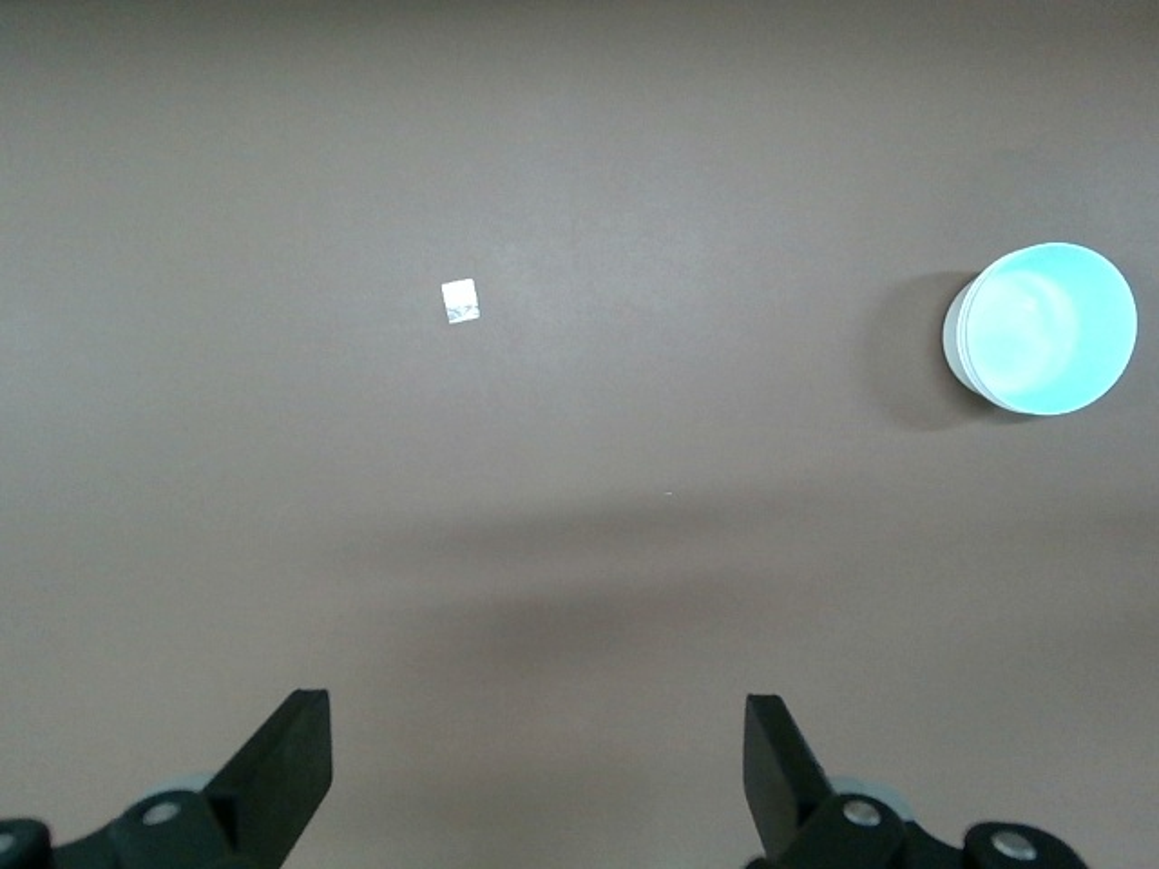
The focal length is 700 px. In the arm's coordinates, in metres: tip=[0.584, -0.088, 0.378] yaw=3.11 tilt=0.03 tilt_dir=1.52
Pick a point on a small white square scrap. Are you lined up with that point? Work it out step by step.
Small white square scrap: at (462, 301)
Spot straight below the gripper: (572, 463)
Gap right in the image ≈ -0.082 m
Gap up in the image ≈ 0.125 m
Image right, in the arm's axes = (cos(yaw), sin(yaw)) = (cos(3.11), sin(3.11)) = (-1.000, 0.032)
Image up, in the arm's axes = (-sin(yaw), cos(yaw)) = (-0.032, -1.000)
Move = gap right · image right + gap up · image up = -0.082 · (-1.000, 0.032) + 0.125 · (-0.032, -1.000) = (0.078, -0.128) m
Goal = tip + move = (0.584, -0.088) + (0.078, -0.128) = (0.662, -0.216) m
Distance to move = √(0.078² + (-0.128)²) = 0.150 m
Lined up (within 0.02 m)? 0.150 ≥ 0.02, so no
